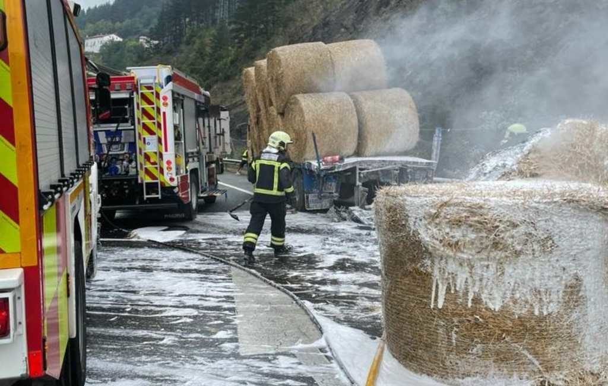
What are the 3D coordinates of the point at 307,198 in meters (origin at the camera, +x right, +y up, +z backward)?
(0.07, -0.09, -12.54)

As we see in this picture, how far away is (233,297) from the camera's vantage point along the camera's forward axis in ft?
21.5

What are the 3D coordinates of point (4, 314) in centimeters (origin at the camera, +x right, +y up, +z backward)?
(-108, -44, -255)

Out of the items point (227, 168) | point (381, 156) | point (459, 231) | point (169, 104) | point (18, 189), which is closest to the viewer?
point (18, 189)

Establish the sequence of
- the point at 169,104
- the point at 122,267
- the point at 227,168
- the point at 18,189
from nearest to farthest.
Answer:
the point at 18,189 → the point at 122,267 → the point at 169,104 → the point at 227,168

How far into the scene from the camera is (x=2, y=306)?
2.54m

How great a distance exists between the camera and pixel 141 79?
10.8m

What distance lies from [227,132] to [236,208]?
7954 mm

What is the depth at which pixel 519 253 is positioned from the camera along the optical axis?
3.73 meters

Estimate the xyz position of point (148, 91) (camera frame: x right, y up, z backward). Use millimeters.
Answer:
(-2360, 1547, -10750)

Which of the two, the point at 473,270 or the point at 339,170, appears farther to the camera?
the point at 339,170

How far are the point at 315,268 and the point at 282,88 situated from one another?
18.7 ft

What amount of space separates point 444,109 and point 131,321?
18604mm

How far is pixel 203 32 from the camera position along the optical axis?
7394 centimetres

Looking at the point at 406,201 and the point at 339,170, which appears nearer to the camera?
the point at 406,201

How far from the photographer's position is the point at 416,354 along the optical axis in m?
4.14

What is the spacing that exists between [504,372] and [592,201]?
1033mm

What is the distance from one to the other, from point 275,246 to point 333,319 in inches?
119

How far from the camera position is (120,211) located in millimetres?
13672

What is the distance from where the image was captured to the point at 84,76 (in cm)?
606

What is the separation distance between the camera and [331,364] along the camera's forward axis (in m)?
4.70

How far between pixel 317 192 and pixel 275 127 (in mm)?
1922

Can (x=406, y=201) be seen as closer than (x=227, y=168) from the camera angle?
Yes
